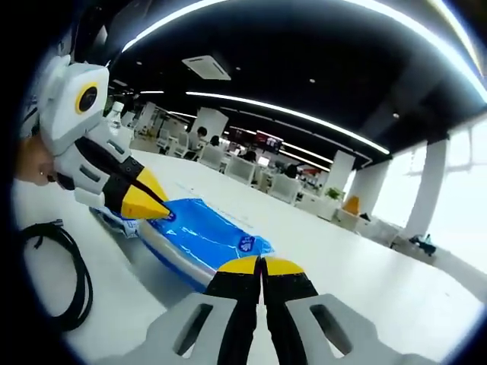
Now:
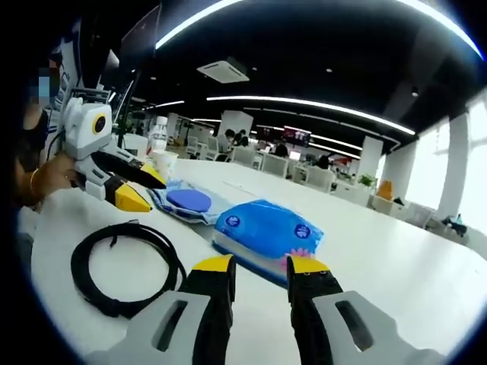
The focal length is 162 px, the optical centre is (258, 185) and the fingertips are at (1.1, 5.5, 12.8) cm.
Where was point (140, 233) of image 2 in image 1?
[59, 236]
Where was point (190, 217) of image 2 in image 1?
[113, 224]
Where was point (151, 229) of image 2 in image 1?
[67, 233]
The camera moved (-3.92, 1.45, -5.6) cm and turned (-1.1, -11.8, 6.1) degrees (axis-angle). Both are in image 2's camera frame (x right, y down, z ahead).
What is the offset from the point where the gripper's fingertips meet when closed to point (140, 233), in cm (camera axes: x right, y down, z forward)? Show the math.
In image 1: (59, 236)
Lens distortion: too large to triangulate
Depth ≈ 15.6 cm
Right of the camera ≈ -14.7 cm
Down from the camera ≈ 5.9 cm
From the fingertips = (right, down, depth) - fingertips = (-14.7, 5.9, 15.6) - (1.1, 5.5, 12.8) = (-15.8, 0.4, 2.8) cm
Would the fingertips close on that exact spot? no
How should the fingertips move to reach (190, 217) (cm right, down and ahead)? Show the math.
In image 1: (113, 224)
Lens distortion: too large to triangulate
Depth ≈ 23.7 cm
Right of the camera ≈ -10.6 cm
Down from the camera ≈ 4.9 cm
From the fingertips = (right, down, depth) - fingertips = (-10.6, 4.9, 23.7) - (1.1, 5.5, 12.8) = (-11.7, -0.6, 10.9) cm
Would the fingertips close on that exact spot? no
